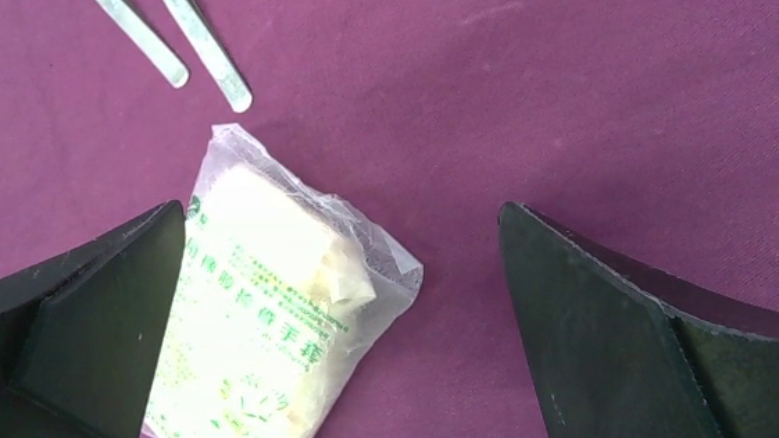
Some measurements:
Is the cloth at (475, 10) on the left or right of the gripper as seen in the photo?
right
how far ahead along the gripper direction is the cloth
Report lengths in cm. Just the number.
6.2
